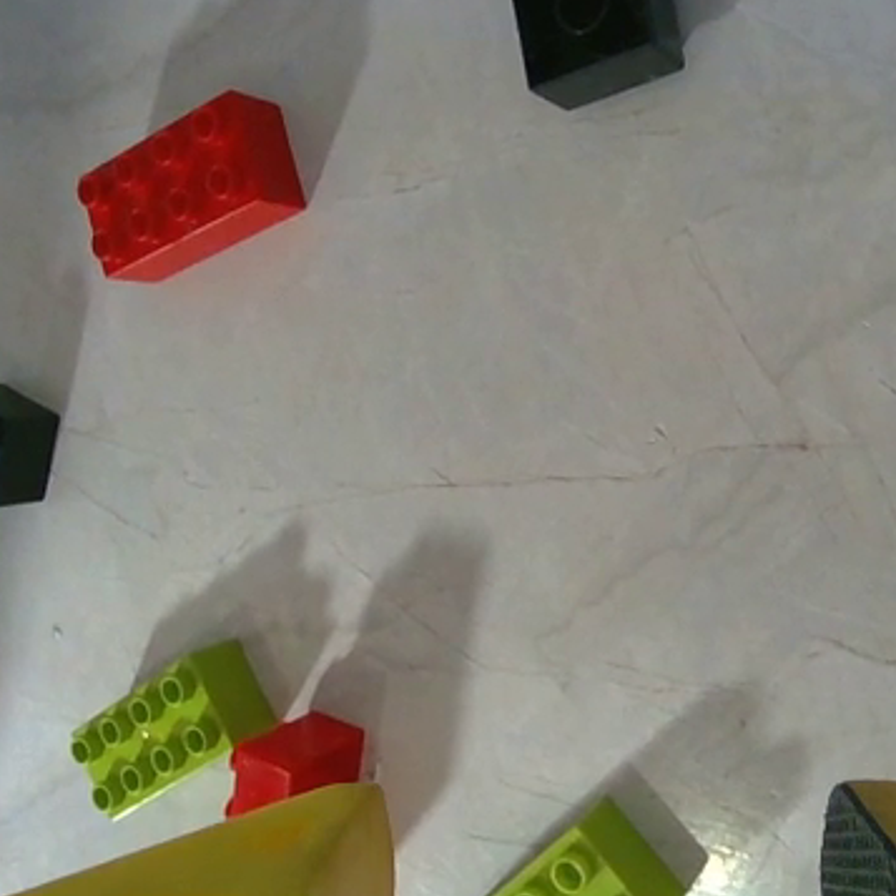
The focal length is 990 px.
how long is the thing, the red lego @ <212, 179> -> 6.5 centimetres
If you stretched a string from the red lego @ <212, 179> straight to the lime brick @ <596, 894>, how long would it be? -> 21.1 centimetres
